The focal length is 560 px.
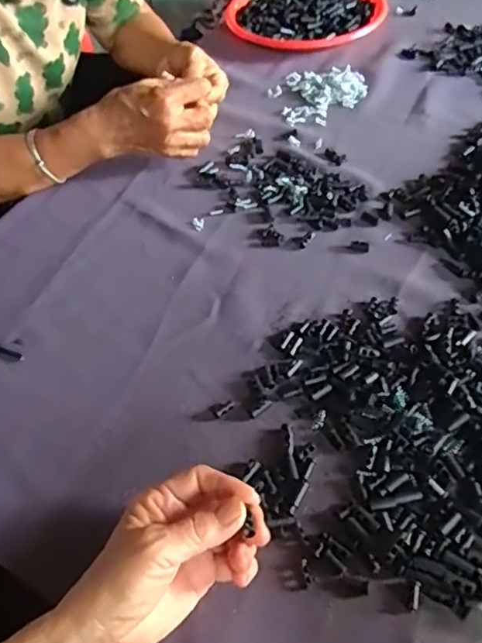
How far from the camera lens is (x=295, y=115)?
67.7cm

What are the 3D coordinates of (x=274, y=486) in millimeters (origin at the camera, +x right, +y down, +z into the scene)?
(23, 113, 387)

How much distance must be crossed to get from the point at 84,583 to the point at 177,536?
5.9 cm

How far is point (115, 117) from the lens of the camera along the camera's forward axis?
56.8 centimetres

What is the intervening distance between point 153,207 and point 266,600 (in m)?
0.394

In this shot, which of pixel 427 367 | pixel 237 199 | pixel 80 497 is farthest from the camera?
pixel 237 199

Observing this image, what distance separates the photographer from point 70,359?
0.466m

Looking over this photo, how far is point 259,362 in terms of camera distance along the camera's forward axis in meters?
0.457

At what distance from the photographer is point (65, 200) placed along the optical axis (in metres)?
0.604

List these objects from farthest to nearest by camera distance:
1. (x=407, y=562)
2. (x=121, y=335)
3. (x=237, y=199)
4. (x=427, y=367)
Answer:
1. (x=237, y=199)
2. (x=121, y=335)
3. (x=427, y=367)
4. (x=407, y=562)

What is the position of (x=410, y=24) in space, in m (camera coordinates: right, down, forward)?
(0.244, -0.429, 0.794)

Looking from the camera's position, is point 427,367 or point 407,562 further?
point 427,367

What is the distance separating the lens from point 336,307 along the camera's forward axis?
487 millimetres

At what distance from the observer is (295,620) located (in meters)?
0.342

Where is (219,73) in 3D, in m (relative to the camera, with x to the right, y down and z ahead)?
(-0.026, -0.302, 0.665)

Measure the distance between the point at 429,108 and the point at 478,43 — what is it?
177mm

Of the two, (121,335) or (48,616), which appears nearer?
(48,616)

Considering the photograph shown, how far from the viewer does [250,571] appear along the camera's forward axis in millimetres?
328

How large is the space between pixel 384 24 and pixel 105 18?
0.410 meters

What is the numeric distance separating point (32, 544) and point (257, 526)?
158 mm

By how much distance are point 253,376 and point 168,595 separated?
171 millimetres

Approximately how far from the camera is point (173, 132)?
1.877 feet
